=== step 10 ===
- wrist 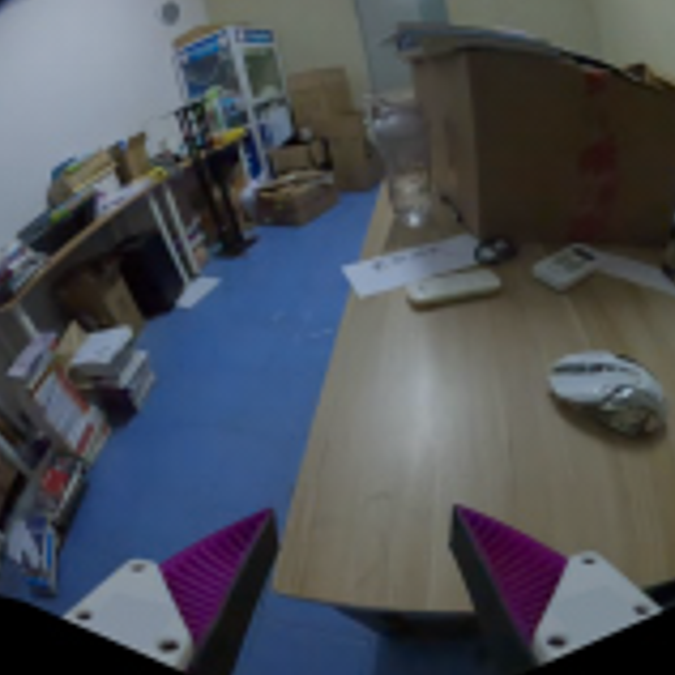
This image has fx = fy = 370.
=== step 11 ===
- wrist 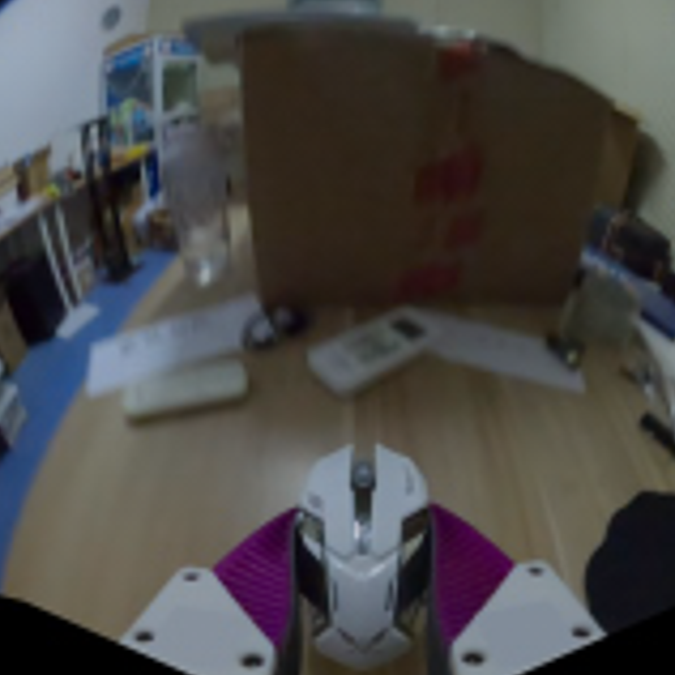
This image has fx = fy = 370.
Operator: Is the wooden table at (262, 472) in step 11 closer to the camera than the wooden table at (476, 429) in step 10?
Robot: yes
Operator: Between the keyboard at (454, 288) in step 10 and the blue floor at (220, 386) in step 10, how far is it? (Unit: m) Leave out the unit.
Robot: 1.233
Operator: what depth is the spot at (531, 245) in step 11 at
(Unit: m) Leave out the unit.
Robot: 0.397
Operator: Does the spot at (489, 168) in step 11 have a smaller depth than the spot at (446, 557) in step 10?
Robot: no
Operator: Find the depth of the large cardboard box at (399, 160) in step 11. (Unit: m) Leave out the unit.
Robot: 0.331
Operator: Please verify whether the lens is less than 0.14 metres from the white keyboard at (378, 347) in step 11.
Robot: no
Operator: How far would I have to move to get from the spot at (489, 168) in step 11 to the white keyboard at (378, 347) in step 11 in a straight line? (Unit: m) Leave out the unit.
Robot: 0.221
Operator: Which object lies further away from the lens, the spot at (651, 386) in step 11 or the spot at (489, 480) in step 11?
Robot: spot at (651, 386) in step 11
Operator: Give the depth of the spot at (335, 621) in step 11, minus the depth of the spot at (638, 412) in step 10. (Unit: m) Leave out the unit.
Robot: -0.147
